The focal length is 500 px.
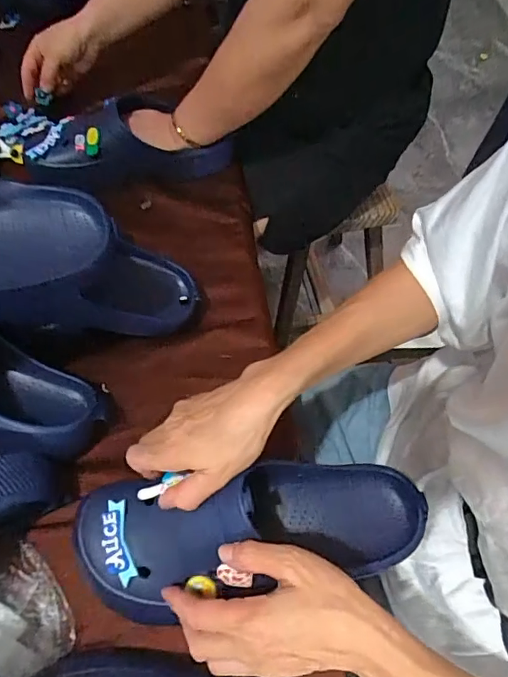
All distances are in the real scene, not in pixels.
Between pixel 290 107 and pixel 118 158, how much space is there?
0.232 meters

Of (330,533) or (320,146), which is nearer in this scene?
(330,533)

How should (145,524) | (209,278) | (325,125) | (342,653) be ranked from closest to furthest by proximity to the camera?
(342,653), (145,524), (209,278), (325,125)

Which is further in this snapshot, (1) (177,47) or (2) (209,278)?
(1) (177,47)

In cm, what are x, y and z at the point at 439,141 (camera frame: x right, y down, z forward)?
(59.4, -63.0, 160.2)

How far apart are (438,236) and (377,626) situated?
277 millimetres

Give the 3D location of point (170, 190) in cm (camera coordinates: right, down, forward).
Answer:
(-11.2, -20.0, 67.4)

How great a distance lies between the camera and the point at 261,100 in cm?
57.5

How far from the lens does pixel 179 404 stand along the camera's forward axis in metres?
0.405

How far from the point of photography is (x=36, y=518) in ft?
1.559

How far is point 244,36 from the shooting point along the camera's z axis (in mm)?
496

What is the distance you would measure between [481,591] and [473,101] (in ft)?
5.961

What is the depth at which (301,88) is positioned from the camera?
62.2cm

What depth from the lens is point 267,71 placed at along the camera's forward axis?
535 millimetres

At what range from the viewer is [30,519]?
47.2cm

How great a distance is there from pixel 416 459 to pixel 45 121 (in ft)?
2.299

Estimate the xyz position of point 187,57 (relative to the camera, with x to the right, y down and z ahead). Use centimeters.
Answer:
(-10.6, -44.8, 79.6)

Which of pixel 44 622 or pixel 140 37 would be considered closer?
pixel 44 622

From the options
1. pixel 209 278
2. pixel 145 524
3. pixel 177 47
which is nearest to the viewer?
pixel 145 524

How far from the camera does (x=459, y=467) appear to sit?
36.8cm

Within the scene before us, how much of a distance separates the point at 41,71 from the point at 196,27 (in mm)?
243

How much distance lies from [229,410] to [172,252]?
1.022 feet

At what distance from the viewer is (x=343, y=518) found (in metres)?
0.434
